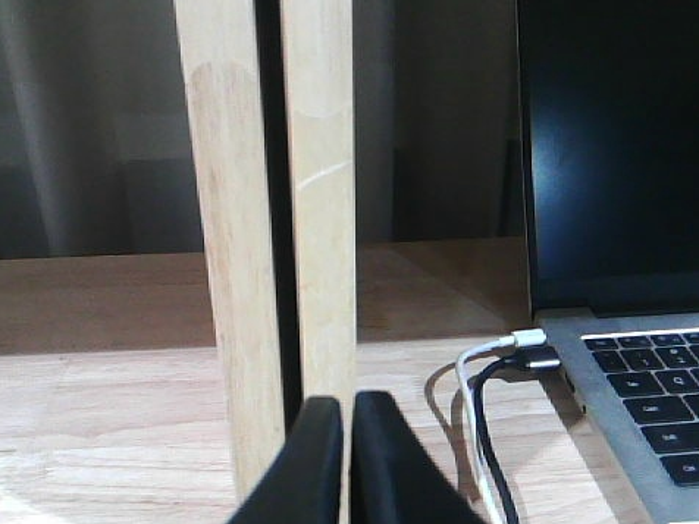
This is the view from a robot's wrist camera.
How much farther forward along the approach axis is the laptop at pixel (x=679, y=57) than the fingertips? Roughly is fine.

13in

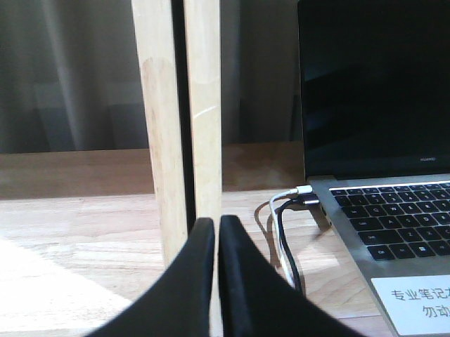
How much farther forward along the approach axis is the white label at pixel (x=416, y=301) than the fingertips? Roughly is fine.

4in

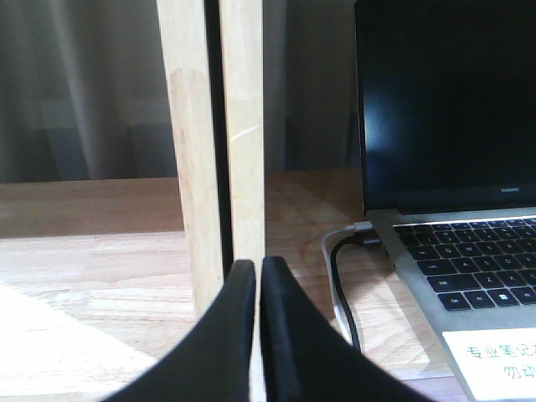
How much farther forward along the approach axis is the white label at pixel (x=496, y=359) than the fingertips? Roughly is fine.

4in

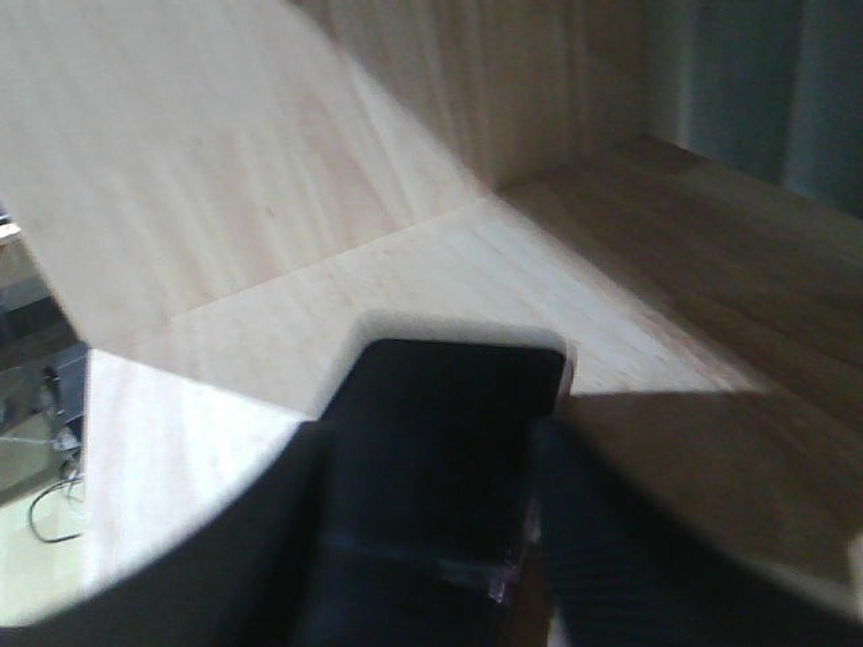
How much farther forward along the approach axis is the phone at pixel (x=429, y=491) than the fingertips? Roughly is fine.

3in

